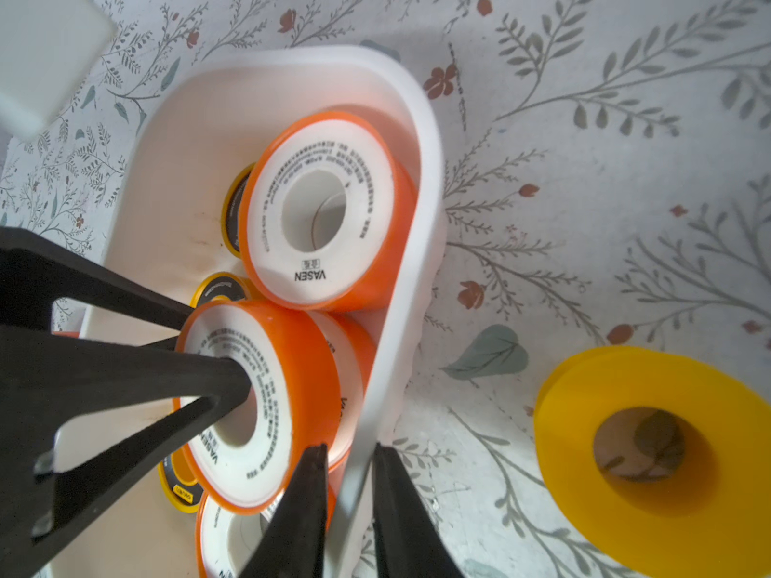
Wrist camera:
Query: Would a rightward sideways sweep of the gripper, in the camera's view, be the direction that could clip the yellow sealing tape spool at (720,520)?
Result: Yes.
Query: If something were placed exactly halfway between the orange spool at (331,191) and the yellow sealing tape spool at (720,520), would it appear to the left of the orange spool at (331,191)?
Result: No.
